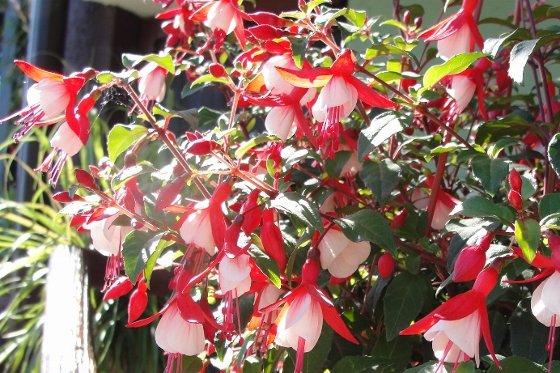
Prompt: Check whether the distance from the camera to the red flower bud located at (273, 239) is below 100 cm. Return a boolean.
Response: true

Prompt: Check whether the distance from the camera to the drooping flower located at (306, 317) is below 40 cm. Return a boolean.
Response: false

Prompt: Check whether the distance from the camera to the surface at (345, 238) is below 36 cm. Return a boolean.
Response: false

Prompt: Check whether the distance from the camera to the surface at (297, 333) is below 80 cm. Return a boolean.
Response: true

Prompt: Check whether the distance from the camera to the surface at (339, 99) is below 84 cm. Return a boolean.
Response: true

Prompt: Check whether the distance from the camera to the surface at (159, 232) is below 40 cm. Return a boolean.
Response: false

